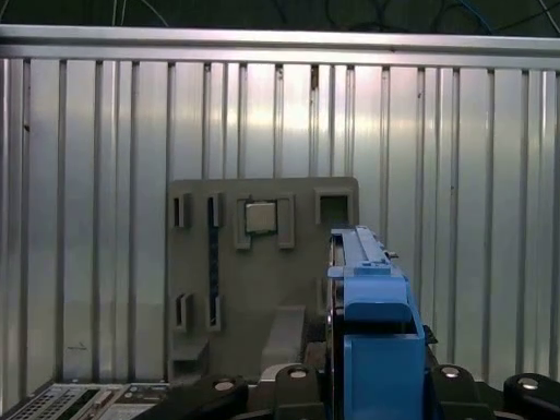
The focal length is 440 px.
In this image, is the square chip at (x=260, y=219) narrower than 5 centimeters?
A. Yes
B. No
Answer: A
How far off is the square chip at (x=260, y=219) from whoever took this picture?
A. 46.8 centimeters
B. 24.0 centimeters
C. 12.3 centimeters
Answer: A
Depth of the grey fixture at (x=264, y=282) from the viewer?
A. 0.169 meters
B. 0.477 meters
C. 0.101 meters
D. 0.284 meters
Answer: B
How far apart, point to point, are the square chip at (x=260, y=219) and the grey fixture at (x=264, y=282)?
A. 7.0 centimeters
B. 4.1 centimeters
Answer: A
